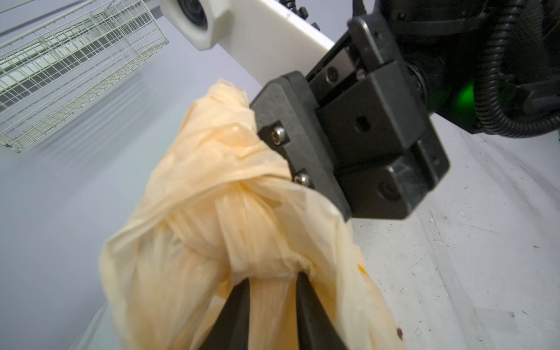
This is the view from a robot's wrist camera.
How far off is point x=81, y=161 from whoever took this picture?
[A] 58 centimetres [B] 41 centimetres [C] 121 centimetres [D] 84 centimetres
B
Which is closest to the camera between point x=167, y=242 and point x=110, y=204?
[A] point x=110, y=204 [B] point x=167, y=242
B
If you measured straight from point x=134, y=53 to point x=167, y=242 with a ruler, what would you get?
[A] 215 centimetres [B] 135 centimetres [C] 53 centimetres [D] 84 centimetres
C
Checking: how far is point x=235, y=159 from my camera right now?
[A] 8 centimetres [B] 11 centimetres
A
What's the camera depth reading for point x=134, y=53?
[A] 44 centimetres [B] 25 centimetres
A
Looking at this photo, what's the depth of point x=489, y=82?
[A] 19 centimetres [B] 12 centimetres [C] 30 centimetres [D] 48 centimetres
B
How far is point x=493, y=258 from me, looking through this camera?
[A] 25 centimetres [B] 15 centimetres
A
